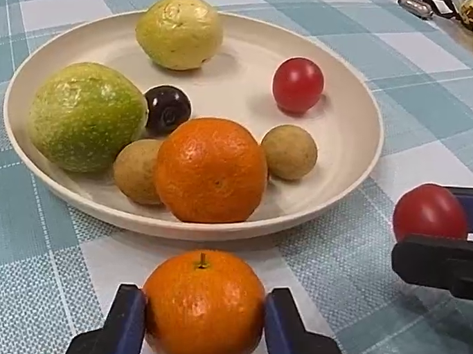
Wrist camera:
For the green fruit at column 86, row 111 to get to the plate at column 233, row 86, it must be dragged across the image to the right.
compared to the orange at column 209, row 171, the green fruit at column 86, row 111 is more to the left in this shot.
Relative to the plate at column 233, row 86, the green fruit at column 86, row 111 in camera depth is closer.
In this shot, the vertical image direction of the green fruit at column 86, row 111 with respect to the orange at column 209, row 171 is up.
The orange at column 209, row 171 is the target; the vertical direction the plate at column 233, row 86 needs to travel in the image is down.
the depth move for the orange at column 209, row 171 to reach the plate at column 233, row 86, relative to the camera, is farther
